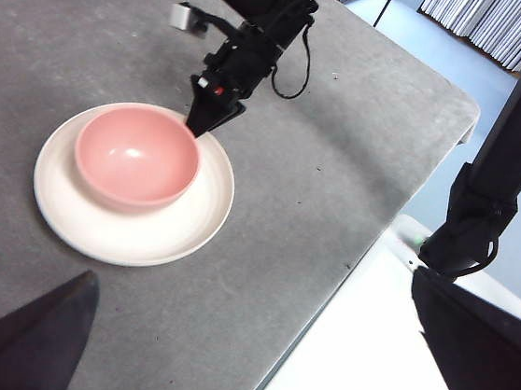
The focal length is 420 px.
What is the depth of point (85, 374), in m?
0.374
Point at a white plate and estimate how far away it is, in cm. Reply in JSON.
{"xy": [160, 236], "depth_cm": 47.4}
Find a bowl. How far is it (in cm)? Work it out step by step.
Location: (136, 154)
Opposite edges: (76, 161), (199, 153)
Apparent span = √((199 − 76)² + (161 − 153)²) = 123 px
Actual span ≈ 13.7 cm
Distance = focal length × actual span / apparent span = 420 × 13.7 / 123 = 46.8 cm
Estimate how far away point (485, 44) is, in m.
3.191
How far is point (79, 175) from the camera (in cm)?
46.7
